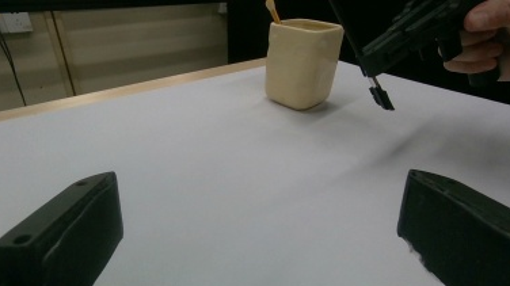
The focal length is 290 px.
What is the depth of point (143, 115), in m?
0.400
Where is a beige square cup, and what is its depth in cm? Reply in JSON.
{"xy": [305, 39], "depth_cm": 37.0}
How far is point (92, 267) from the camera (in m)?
0.076
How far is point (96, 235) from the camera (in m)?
0.078
